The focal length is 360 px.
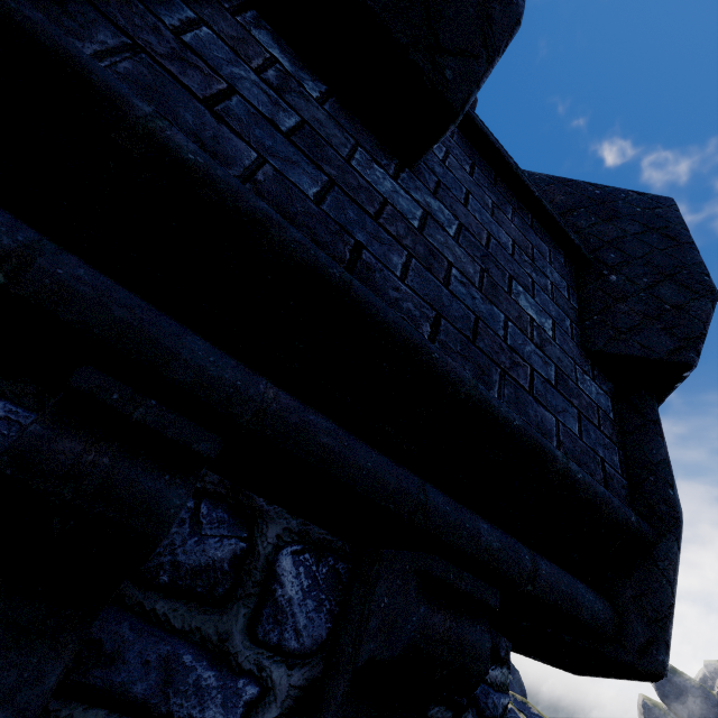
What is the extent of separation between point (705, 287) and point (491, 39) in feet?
6.28

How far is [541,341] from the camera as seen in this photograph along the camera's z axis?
172cm

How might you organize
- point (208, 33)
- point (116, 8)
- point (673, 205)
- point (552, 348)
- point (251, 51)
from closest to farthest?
1. point (116, 8)
2. point (208, 33)
3. point (251, 51)
4. point (552, 348)
5. point (673, 205)

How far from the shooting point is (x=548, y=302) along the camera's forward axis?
1.94 m

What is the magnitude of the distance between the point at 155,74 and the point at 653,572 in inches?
96.6

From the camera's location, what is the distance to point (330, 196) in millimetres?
1154

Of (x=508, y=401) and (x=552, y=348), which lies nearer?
(x=508, y=401)

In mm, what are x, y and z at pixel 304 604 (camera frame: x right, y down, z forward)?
(-174, 784, 1148)

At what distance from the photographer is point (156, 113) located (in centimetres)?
81

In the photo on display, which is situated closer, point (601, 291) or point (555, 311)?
point (555, 311)

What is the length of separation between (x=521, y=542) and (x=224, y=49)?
1944 mm

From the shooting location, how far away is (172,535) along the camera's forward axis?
3.30ft

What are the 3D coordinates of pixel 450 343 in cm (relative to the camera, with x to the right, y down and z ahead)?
(32, -5, 127)

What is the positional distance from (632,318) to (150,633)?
2.59m

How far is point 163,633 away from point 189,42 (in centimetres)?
161

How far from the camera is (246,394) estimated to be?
0.83m

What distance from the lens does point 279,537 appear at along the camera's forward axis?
1.17m

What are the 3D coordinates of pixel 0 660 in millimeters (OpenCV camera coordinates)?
(-679, 570, 680)

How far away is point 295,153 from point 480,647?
1594 mm

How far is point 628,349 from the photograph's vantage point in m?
1.94

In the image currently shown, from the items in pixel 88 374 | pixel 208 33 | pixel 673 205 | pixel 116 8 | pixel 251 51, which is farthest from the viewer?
pixel 673 205

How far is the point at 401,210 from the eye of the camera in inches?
54.3

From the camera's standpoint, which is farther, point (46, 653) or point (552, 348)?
point (552, 348)
